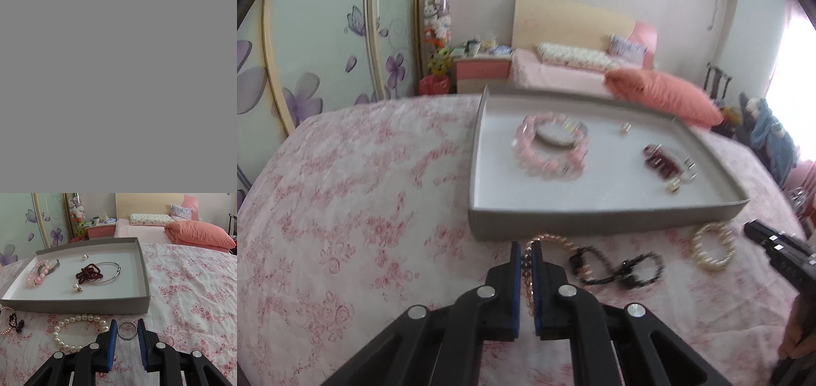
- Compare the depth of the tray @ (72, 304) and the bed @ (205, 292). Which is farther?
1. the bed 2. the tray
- 1
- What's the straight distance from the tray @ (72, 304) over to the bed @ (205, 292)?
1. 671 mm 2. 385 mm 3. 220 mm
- 3
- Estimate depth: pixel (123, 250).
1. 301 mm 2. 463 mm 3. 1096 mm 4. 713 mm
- 1
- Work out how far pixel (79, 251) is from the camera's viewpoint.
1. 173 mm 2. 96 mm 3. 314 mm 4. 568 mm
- 3
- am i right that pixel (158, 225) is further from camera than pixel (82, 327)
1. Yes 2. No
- 1
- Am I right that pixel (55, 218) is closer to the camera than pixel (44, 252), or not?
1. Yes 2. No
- 2
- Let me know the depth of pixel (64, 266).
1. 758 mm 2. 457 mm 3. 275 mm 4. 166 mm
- 3
